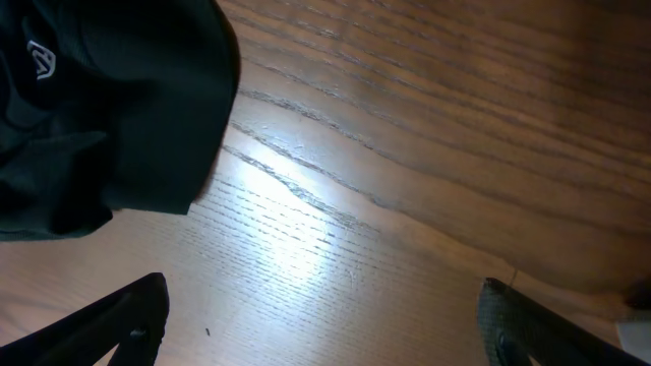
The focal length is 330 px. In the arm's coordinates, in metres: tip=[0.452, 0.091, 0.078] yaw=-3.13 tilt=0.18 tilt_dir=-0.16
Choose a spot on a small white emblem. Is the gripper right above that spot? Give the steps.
Small white emblem: pixel (38, 58)
Spot straight below the gripper: (352, 183)
Gap right in the picture ≈ -0.136 m
Gap up in the picture ≈ 0.063 m
Picture right, in the arm's axes = (cos(yaw), sin(yaw)) = (cos(-3.13), sin(-3.13)) = (-1.000, -0.012)
Picture up, in the arm's axes = (-sin(yaw), cos(yaw)) = (0.012, -1.000)
Move = gap right × picture right + gap up × picture up = -0.136 × (-1.000, -0.012) + 0.063 × (0.012, -1.000) = (0.137, -0.061) m
New position = tip + move = (0.452, 0.091) + (0.137, -0.061) = (0.589, 0.030) m
Distance to move = √(0.137² + (-0.061)²) = 0.150 m
Lined up (within 0.02 m)? 0.150 ≥ 0.02, so no
